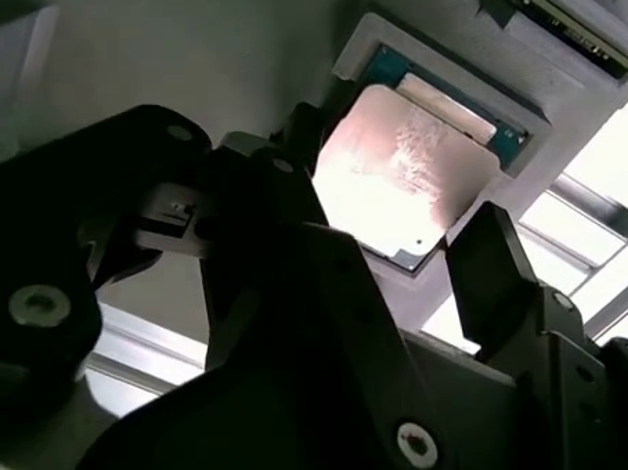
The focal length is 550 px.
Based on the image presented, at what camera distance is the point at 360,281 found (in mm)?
88

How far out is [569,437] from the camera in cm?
7.5

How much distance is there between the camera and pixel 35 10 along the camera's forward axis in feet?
0.455

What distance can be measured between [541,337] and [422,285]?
8.3 cm

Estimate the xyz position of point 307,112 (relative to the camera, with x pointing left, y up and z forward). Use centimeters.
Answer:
(0.1, 3.2, 14.1)

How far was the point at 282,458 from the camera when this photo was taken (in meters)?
0.067

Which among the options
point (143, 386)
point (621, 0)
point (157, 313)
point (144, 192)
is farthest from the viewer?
point (143, 386)

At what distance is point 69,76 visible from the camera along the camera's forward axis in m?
0.153

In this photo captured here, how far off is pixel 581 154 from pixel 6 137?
0.560 feet

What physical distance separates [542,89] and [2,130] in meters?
0.154

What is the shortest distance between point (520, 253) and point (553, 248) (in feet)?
0.184

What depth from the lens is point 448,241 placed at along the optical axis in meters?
0.166

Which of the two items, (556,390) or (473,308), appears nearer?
(556,390)

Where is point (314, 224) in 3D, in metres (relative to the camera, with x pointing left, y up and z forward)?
(0.000, 0.002, 0.098)

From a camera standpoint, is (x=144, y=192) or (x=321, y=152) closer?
(x=144, y=192)

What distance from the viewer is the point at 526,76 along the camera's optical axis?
0.139 metres

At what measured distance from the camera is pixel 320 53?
0.468 feet

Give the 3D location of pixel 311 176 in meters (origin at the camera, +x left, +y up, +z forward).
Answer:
(0.000, 0.014, 0.127)

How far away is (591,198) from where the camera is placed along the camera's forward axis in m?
0.168

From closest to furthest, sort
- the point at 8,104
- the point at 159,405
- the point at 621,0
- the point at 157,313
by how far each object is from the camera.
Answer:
the point at 159,405 → the point at 621,0 → the point at 8,104 → the point at 157,313

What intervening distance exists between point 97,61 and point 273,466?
0.124 m

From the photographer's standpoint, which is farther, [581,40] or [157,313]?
[157,313]

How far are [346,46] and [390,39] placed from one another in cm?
1.1
